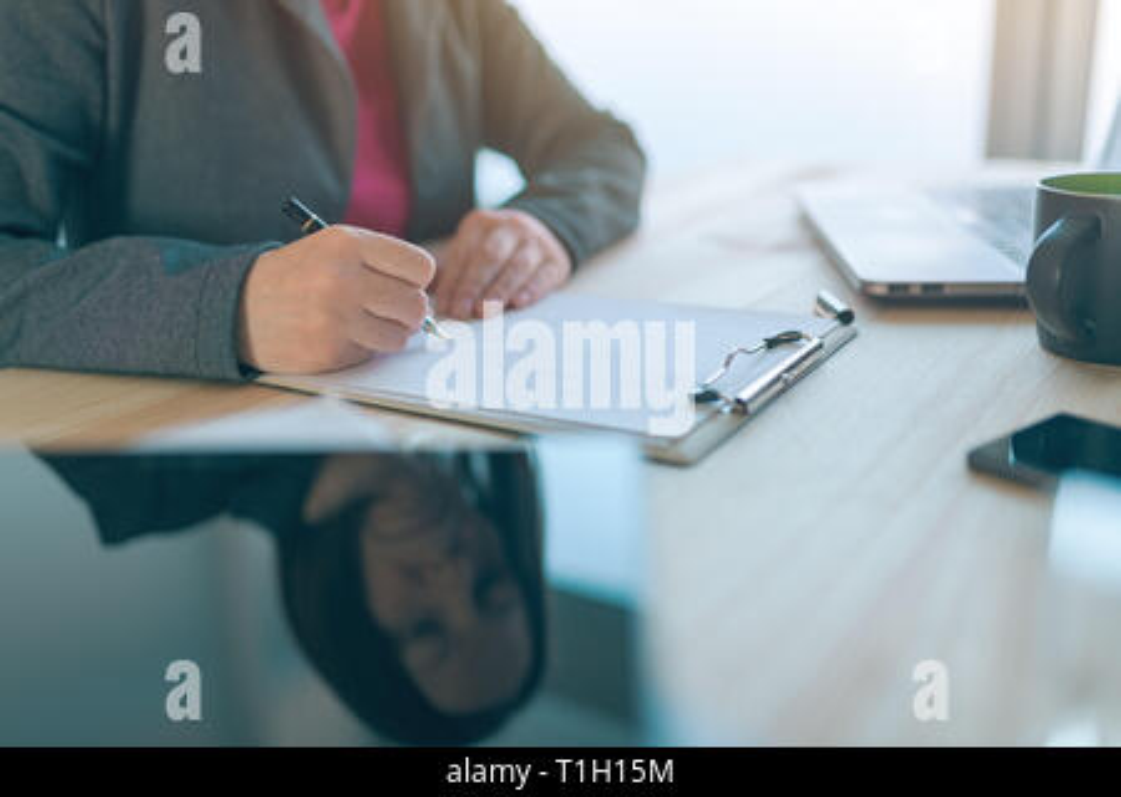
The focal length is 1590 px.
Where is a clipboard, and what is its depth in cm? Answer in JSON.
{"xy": [711, 382], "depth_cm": 78.2}
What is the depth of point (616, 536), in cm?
65.4
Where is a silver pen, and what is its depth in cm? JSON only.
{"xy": [320, 225], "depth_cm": 90.3}
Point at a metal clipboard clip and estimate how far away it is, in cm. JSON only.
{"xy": [780, 369], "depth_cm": 79.5}
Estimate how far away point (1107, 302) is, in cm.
80.7
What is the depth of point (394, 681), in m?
0.569
